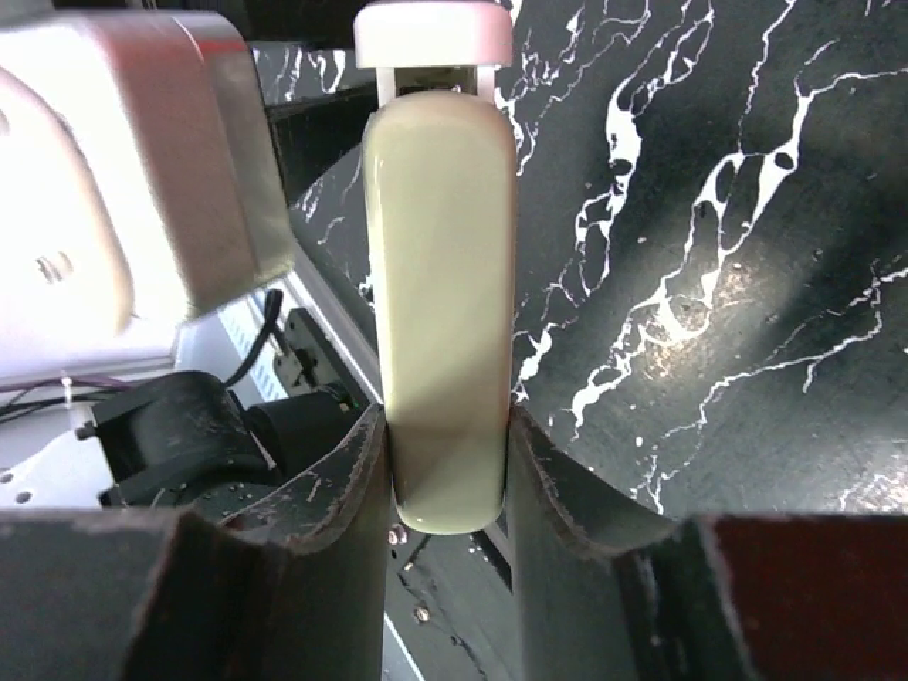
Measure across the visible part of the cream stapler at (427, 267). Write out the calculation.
Actual span ≈ 3.0 cm
Edge pixels: (370, 269), (514, 266)
Span in pixels = √((514 − 370)² + (269 − 266)²) = 144 px
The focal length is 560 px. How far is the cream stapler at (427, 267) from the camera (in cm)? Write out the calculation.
Distance from the camera = focal length × actual span ÷ span in pixels = 560 × 3.0 ÷ 144 = 11.7 cm
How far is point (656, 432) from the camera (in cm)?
23.4
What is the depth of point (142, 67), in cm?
6.8
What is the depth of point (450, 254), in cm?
11.4
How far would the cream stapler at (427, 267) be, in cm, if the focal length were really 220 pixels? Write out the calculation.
Distance from the camera = focal length × actual span ÷ span in pixels = 220 × 3.0 ÷ 144 = 4.6 cm
